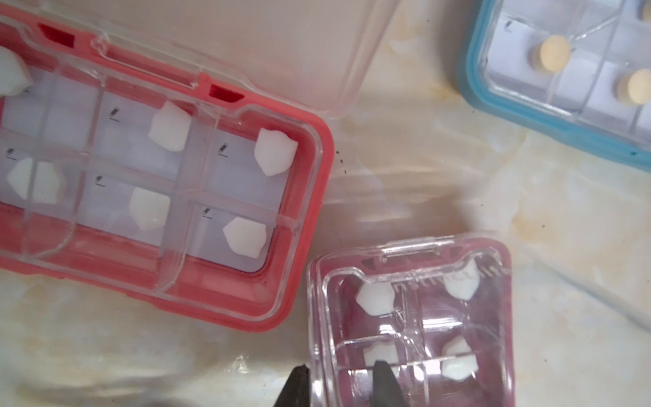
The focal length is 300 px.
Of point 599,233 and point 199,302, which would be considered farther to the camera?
point 599,233

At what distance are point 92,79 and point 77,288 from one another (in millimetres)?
64

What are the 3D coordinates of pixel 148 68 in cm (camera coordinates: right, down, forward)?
(-4.9, -3.5, 8.7)

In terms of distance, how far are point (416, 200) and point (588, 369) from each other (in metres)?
0.102

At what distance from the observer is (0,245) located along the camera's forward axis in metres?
0.086

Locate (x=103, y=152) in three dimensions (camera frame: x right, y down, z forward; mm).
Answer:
(-68, -14, 95)

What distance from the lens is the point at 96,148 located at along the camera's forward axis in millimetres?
94

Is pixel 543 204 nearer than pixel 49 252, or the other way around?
pixel 49 252

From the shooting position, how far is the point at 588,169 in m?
0.111

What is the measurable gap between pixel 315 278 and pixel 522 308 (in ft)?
0.277

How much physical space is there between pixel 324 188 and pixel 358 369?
5.7cm

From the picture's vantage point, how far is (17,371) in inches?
4.07

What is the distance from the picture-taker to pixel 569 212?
0.112 m

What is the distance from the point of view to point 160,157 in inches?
3.74

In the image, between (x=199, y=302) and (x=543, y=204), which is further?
(x=543, y=204)

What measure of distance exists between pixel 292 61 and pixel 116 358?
0.377 ft

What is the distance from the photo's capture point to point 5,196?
94mm

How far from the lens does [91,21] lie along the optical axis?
0.098 meters

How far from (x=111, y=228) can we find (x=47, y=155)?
0.026 meters

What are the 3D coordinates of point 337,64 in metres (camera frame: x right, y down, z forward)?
(0.004, -0.044, 0.103)

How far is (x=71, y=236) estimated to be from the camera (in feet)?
0.303
